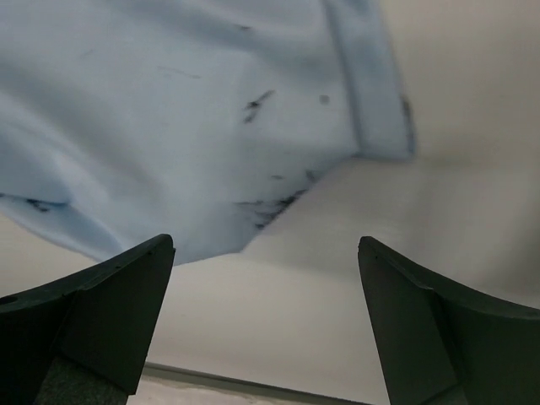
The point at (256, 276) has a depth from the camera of 244 millimetres.
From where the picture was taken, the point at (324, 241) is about 229 millimetres away.
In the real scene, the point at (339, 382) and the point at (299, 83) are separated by 240 millimetres, point to point.
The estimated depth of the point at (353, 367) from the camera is 270 millimetres.
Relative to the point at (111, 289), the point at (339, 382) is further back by 181 millimetres.
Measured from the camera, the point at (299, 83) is 192 millimetres away.
